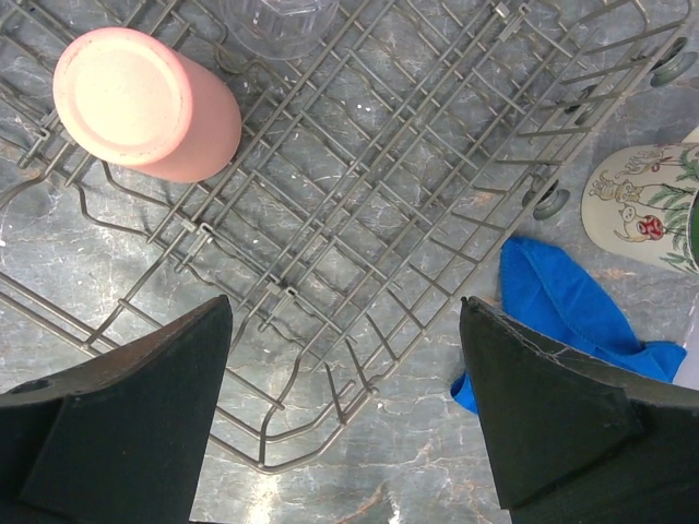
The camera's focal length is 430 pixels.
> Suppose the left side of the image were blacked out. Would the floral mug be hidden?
no
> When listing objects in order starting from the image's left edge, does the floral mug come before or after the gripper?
after
